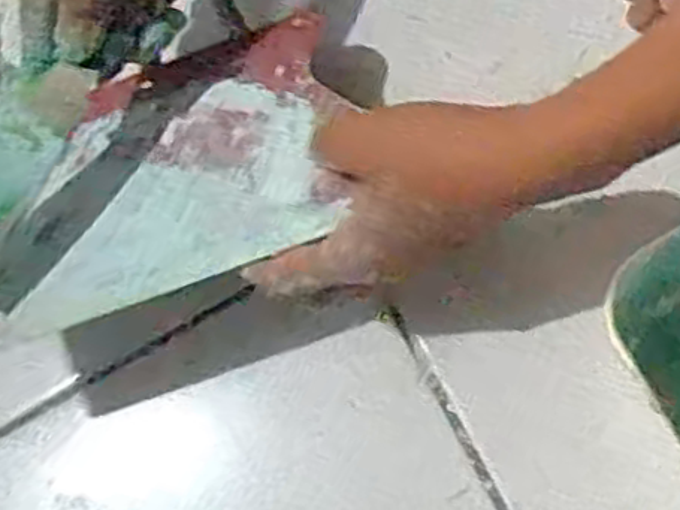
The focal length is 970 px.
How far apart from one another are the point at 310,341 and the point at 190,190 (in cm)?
9.5

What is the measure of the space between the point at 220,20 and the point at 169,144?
0.080 meters

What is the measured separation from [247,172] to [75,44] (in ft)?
0.297

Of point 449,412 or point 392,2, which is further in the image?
point 392,2

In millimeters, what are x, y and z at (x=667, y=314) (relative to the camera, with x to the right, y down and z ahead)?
(150, 28, 429)

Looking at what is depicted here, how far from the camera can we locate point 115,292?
0.426m

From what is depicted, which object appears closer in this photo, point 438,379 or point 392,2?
point 438,379

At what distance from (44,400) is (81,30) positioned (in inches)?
7.04

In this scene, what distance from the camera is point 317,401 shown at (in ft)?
1.589

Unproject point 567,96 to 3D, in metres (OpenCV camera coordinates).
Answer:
(0.084, -0.058, 0.346)

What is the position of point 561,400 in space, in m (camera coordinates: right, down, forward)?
(0.103, 0.067, 0.446)

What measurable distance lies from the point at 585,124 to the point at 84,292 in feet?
0.710

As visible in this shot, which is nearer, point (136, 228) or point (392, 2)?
point (136, 228)

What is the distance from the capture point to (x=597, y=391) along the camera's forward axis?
1.447 feet

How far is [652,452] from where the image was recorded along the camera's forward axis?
43.0cm

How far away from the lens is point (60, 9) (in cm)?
43.5

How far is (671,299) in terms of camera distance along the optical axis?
1.407ft

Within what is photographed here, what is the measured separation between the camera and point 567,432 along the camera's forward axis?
442mm

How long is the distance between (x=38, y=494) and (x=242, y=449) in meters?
0.092

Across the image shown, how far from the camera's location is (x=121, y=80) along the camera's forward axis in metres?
0.467

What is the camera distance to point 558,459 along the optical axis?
441 mm
